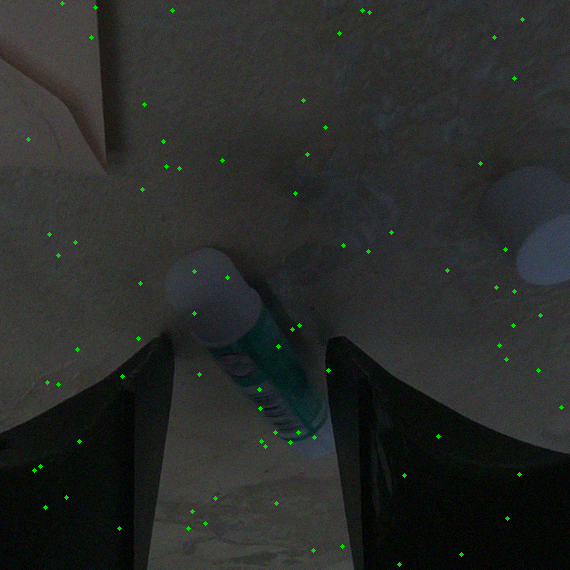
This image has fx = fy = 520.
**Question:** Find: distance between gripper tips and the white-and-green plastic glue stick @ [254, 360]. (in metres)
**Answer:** 0.020 meters

